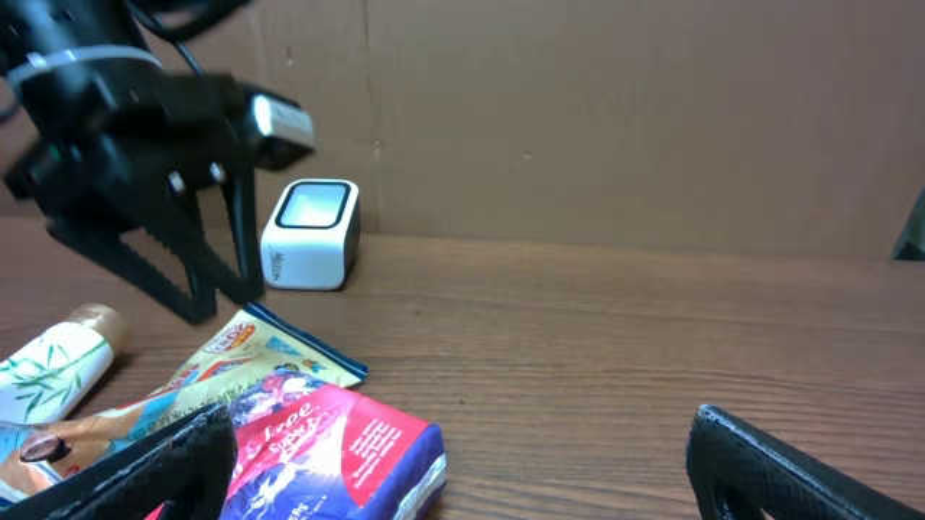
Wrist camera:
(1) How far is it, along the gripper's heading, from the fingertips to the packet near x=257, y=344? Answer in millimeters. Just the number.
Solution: 223
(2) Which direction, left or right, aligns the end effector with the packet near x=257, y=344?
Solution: left
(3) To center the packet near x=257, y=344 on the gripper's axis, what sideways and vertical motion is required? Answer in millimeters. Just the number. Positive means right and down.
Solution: -154, 136
